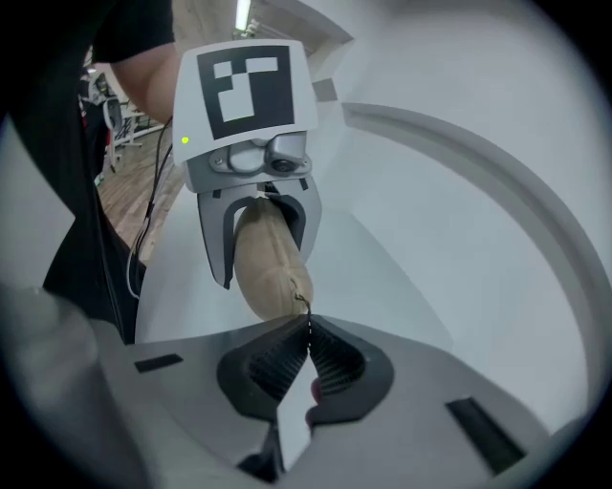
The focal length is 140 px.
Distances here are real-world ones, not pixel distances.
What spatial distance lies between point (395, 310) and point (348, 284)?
21.0 cm

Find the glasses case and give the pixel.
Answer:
(268, 264)

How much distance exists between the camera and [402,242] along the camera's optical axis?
729mm

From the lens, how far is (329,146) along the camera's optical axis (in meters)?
1.186

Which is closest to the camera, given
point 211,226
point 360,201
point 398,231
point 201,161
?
point 201,161

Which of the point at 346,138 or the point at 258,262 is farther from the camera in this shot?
the point at 346,138

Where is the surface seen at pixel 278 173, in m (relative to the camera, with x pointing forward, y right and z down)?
(0.111, -0.024, -0.059)

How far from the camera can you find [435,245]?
579 mm

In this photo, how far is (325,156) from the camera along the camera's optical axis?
124.4 centimetres

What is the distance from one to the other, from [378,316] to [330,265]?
0.743ft

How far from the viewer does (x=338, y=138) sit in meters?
1.146

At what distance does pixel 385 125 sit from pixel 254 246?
120.8 cm

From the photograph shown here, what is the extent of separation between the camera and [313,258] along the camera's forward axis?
0.475 meters

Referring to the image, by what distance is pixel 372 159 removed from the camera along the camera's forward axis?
87.9cm

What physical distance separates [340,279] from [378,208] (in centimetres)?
63.1

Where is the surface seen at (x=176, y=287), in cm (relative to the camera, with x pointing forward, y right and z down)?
(27.8, -32.5, 10.7)

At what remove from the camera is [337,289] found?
1.354 ft

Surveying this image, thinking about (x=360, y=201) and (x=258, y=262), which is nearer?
(x=258, y=262)
